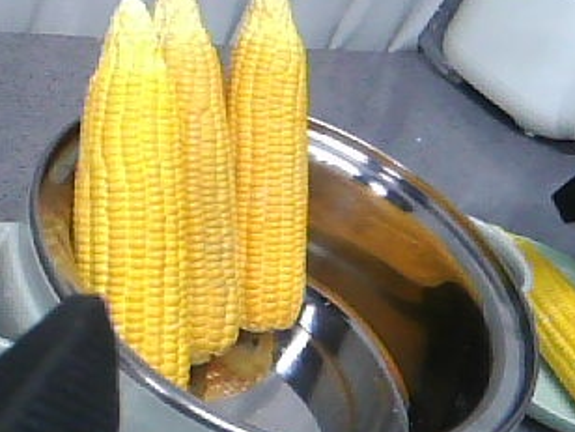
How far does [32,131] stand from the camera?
0.673m

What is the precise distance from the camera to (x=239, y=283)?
456mm

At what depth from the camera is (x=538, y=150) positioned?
990 mm

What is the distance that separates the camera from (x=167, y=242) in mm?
400

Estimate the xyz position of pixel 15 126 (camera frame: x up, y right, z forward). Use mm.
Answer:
(64, -192, 670)

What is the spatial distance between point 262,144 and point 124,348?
160 millimetres

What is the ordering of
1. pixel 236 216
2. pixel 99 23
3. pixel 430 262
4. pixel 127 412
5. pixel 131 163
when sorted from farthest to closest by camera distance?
pixel 99 23 > pixel 430 262 > pixel 236 216 > pixel 131 163 > pixel 127 412

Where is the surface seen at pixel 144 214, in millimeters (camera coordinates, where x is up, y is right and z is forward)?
(1, -60, 395)

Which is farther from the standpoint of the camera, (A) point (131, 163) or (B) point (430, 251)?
(B) point (430, 251)

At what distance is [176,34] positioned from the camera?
1.454 feet

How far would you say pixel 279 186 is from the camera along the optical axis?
0.469 metres

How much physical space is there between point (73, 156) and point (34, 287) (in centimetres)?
8.3

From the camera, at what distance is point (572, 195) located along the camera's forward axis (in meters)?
0.601

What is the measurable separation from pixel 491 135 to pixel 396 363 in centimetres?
52.5

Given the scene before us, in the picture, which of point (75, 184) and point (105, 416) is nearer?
point (105, 416)

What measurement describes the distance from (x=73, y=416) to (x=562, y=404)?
0.571 metres

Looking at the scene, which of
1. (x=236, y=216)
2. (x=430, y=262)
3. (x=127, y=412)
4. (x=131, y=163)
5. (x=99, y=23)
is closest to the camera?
(x=127, y=412)

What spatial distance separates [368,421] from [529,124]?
560mm

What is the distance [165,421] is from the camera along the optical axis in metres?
0.332

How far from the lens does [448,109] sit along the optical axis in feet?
3.273

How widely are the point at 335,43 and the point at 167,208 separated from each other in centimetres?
61.6

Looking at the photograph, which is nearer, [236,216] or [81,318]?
[81,318]

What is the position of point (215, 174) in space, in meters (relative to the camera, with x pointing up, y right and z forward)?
(0.020, -0.034, 0.442)
